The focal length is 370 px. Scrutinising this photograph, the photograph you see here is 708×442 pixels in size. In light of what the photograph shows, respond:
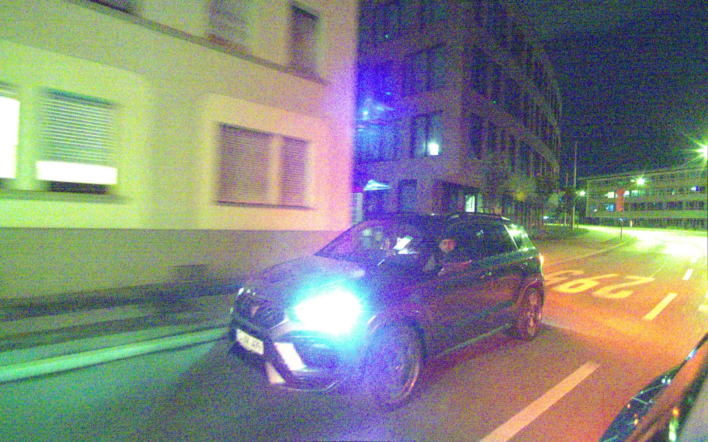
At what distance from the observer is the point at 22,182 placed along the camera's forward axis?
5.66 metres

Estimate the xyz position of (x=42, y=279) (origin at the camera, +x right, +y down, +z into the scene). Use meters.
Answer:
(-4.84, 0.95, 5.77)

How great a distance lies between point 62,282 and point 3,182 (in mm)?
1703

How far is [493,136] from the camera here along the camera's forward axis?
25.8 metres

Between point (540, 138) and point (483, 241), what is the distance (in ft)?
117

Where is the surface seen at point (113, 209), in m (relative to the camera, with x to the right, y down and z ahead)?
(-4.15, -0.13, 6.43)

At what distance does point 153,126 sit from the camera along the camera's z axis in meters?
6.75

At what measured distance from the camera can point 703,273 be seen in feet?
34.0

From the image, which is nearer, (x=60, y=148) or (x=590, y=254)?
(x=60, y=148)

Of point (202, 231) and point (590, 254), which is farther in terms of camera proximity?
point (590, 254)

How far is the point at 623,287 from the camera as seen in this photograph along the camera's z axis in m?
8.23

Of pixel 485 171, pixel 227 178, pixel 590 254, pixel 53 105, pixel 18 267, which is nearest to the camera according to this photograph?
pixel 18 267

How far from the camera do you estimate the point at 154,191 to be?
6.83 m

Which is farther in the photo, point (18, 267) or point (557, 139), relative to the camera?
point (557, 139)

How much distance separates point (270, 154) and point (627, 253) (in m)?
16.4

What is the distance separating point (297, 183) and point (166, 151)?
10.1ft

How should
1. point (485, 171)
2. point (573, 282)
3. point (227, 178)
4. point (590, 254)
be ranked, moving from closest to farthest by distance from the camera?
point (227, 178)
point (573, 282)
point (590, 254)
point (485, 171)

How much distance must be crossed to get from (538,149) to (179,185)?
118ft

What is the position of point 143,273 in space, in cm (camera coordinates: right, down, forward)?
(-375, 100, 667)

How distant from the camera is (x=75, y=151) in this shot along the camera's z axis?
6231mm

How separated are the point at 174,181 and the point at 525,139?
1208 inches

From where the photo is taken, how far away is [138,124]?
665 cm

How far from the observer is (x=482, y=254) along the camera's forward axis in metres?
4.13
